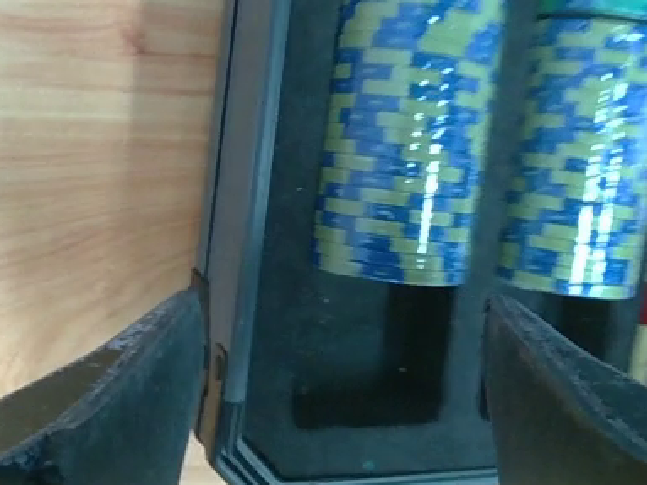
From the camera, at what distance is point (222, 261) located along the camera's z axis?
0.173 metres

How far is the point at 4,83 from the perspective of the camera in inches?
7.24

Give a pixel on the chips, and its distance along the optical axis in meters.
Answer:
[414, 115], 0.155 meters

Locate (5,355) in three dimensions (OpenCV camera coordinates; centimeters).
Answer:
(-8.3, 3.0, 19.5)

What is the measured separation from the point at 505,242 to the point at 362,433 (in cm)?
5.9

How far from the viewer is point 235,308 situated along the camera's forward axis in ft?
0.526

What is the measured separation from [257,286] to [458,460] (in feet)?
0.248

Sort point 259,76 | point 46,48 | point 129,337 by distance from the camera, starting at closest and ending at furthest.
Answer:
point 129,337
point 259,76
point 46,48

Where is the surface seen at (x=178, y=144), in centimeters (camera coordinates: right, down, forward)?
(-4.0, -2.7, 20.3)

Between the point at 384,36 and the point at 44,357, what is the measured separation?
124 millimetres

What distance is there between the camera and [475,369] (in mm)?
188

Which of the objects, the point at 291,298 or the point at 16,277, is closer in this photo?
the point at 291,298

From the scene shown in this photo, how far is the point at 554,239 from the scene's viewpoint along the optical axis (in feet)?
0.580

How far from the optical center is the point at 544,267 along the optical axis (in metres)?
0.179

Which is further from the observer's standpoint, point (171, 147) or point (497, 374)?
point (171, 147)

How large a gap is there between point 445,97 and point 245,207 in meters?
0.049

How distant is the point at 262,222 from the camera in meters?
0.156

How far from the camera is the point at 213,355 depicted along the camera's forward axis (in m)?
0.171
